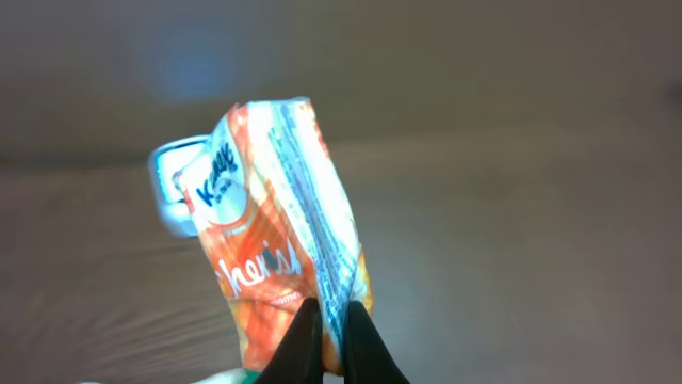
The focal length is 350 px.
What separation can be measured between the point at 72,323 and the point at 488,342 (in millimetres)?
543

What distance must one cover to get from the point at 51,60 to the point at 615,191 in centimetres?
81.2

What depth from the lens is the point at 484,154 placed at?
0.57m

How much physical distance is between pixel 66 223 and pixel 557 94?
0.78 meters

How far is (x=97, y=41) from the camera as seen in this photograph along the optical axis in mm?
414

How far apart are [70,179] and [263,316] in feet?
2.08

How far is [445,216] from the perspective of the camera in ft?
1.69

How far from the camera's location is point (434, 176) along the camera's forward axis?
0.55 meters

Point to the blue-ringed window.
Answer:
[169, 186]

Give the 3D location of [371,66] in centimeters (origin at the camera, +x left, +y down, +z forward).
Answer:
(-4.4, -16.2, 45.2)

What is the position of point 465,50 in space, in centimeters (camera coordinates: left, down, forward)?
(-16.4, -18.0, 44.2)

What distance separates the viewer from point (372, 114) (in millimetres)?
529

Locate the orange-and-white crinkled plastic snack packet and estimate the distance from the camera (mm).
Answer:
(276, 213), 90 mm

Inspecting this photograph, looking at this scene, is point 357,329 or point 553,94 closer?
point 357,329

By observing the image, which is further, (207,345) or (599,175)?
(599,175)

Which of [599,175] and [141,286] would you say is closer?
[141,286]

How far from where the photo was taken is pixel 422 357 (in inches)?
16.63

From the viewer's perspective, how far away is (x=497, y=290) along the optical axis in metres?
0.46

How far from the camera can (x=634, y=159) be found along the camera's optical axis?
55.1 cm
